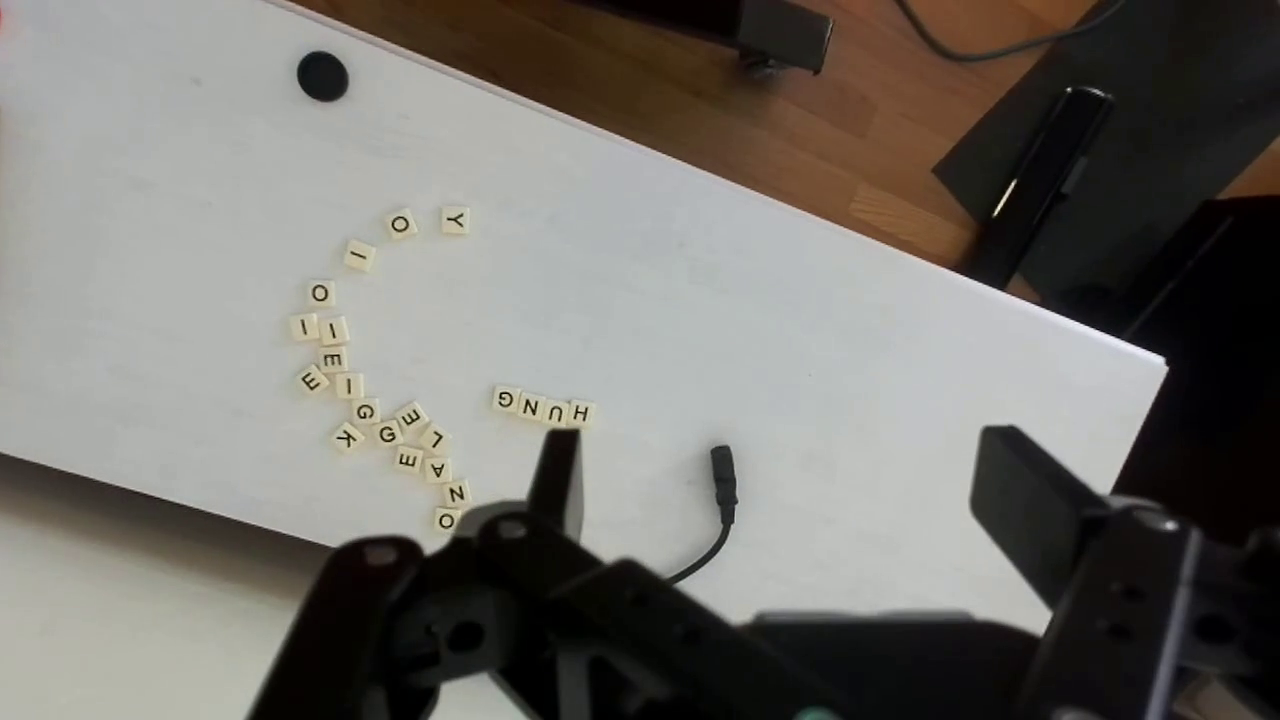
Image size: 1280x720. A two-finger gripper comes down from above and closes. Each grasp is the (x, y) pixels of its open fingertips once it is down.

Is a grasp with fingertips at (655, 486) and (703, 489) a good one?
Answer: No

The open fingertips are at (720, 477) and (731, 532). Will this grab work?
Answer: No

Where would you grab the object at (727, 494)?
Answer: [[698, 502], [745, 503]]

